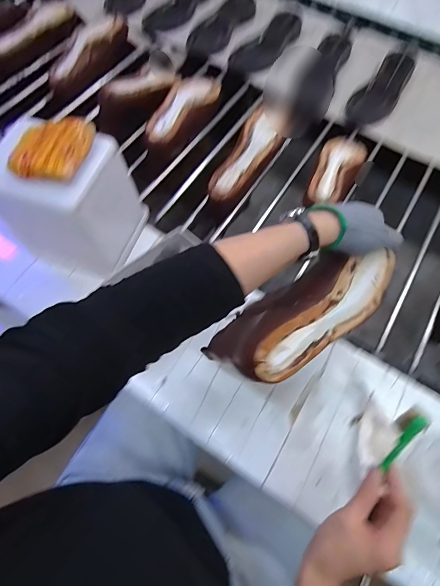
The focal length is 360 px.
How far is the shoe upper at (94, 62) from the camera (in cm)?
83.4
